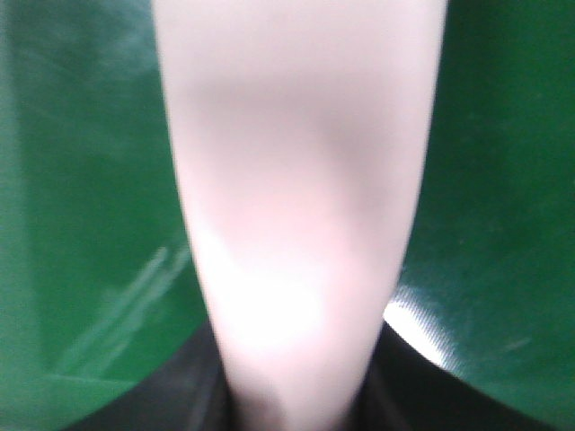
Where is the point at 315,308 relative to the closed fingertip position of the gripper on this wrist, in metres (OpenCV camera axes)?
(0.005, -0.008, -0.031)

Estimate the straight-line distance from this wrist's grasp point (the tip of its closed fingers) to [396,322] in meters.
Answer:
0.053

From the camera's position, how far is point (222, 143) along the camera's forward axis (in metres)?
0.071

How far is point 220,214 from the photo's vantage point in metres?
0.074

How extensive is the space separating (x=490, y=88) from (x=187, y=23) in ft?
0.296

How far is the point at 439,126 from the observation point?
128mm

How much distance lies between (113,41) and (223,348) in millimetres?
94

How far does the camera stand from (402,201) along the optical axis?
0.091 metres

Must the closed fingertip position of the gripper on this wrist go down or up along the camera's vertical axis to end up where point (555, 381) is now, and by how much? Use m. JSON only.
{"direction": "down", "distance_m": 0.035}

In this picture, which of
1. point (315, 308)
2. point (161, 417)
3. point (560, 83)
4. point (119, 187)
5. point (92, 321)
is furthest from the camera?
point (92, 321)

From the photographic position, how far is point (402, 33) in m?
0.073

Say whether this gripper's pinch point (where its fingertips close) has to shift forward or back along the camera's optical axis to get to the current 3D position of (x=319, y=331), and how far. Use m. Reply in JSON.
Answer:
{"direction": "back", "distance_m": 0.034}

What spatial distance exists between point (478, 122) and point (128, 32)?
10.3 cm

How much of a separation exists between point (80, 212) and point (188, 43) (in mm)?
101

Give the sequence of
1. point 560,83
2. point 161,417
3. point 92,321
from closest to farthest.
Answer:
point 161,417
point 560,83
point 92,321

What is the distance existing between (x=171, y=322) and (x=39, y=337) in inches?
2.13

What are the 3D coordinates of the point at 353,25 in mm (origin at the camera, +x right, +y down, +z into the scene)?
(9, -26, 65)

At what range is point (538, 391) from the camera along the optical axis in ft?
0.535

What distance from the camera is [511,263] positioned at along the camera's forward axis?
14.4 cm

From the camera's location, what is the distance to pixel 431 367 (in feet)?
0.255

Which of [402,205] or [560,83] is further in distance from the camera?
[560,83]

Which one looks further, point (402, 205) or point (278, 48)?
point (402, 205)

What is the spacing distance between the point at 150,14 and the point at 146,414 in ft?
0.337

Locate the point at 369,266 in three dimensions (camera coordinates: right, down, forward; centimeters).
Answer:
(1.4, 1.2, 7.9)

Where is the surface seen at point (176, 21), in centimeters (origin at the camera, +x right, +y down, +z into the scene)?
(-1.8, -2.8, 7.0)

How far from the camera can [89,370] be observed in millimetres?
177

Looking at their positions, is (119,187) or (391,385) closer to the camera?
(391,385)
